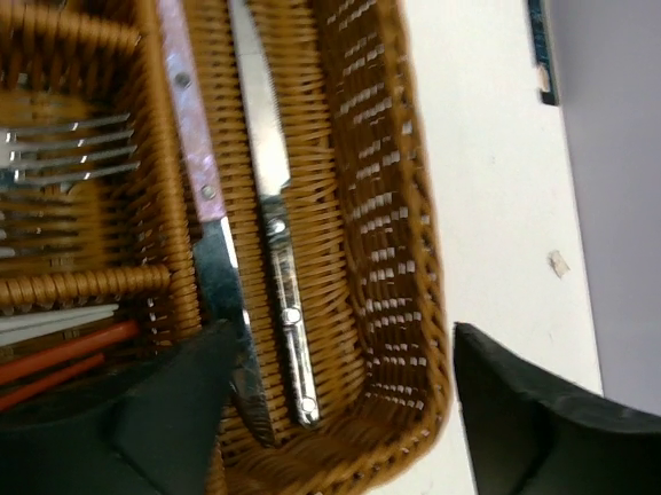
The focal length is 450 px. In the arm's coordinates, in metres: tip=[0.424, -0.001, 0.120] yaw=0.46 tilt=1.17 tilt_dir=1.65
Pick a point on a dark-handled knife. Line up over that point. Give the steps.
Dark-handled knife: at (275, 229)
Going straight down, the gripper lands at: (225, 333)
Gap right in the image ≈ 0.021 m
Gap up in the image ≈ 0.053 m
Image right, in the arm's axes = (cos(yaw), sin(yaw)) = (cos(0.46), sin(0.46)) = (0.896, 0.444)
Image up, in the arm's axes = (-sin(yaw), cos(yaw)) = (-0.444, 0.896)
Move = gap right × image right + gap up × image up = 0.021 × (0.896, 0.444) + 0.053 × (-0.444, 0.896) = (-0.005, 0.057) m
Target = tip + move = (0.424, -0.001) + (-0.005, 0.057) = (0.419, 0.056) m
Distance to move = √((-0.005)² + 0.057²) = 0.057 m
Lined up before the move (within 0.02 m)? 0.057 ≥ 0.02, so no
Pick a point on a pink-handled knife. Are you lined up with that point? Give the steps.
Pink-handled knife: at (189, 126)
Going straight down, the gripper lands at: (225, 333)
Gap right in the image ≈ -0.040 m
Gap up in the image ≈ 0.075 m
Image right, in the arm's axes = (cos(yaw), sin(yaw)) = (cos(0.46), sin(0.46)) = (0.896, 0.444)
Image up, in the arm's axes = (-sin(yaw), cos(yaw)) = (-0.444, 0.896)
Move = gap right × image right + gap up × image up = -0.040 × (0.896, 0.444) + 0.075 × (-0.444, 0.896) = (-0.069, 0.049) m
Target = tip + move = (0.424, -0.001) + (-0.069, 0.049) = (0.355, 0.048) m
Distance to move = √((-0.069)² + 0.049²) = 0.085 m
Lined up (within 0.02 m)? 0.085 ≥ 0.02, so no
